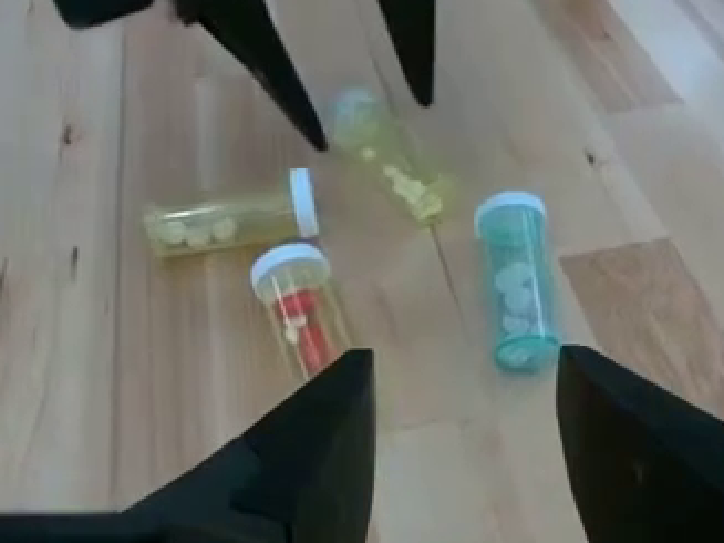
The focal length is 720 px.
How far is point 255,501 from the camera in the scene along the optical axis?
6.3cm

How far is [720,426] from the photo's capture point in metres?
0.075

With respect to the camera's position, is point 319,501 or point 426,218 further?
point 426,218

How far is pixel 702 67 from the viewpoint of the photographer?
33.8cm

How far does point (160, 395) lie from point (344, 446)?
178mm

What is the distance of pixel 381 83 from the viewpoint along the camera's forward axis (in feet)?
1.122

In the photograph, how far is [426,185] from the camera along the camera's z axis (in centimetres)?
29.8

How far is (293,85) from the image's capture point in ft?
0.905

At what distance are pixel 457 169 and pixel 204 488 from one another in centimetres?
25.1

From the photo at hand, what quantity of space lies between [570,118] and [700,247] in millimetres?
87

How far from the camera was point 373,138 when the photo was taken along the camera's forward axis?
31.4 cm

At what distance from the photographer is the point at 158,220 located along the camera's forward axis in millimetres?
278

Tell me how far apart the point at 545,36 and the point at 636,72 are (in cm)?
5.1

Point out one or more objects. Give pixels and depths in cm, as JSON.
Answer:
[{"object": "white cap", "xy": [304, 200], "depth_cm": 26.3}]

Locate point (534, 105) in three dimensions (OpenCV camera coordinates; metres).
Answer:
(0.080, -0.077, 0.326)

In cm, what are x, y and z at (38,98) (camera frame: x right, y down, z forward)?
(-15.3, -8.3, 34.9)

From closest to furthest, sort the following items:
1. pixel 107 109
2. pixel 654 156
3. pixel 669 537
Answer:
pixel 669 537, pixel 654 156, pixel 107 109
